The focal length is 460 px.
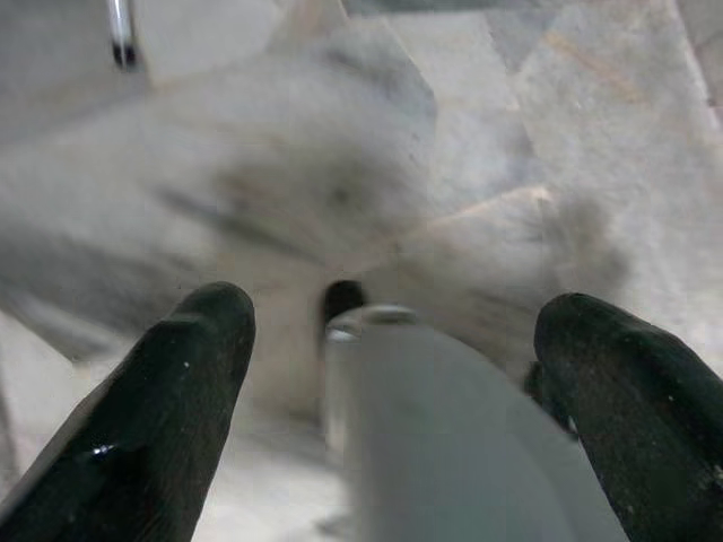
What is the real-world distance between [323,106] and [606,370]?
608 mm

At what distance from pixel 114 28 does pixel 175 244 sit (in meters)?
0.289

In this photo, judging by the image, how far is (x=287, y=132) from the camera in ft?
2.044

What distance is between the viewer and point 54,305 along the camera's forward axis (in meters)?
0.603

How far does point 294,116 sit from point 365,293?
258mm

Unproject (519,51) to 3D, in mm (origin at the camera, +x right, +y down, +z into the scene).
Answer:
(214, -309, 649)

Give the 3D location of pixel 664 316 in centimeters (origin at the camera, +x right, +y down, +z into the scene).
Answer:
(42.8, 6.8, 66.1)

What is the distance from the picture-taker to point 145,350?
68 mm

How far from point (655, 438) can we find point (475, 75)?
2.169 feet

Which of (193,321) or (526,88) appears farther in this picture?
(526,88)

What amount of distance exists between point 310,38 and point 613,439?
2.161ft

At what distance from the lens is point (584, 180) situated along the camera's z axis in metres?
0.656

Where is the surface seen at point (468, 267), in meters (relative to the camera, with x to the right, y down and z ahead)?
(0.141, -0.004, 0.643)

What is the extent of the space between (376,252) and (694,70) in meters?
0.527

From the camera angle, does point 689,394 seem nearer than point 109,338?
Yes

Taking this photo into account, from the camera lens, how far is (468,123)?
0.645 m

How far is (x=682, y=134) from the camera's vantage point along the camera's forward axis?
0.660 meters

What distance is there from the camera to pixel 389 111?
24.98 inches

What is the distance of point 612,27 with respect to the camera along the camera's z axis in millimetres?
654

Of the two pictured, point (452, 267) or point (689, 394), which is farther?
point (452, 267)

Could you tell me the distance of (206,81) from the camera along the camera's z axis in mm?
614
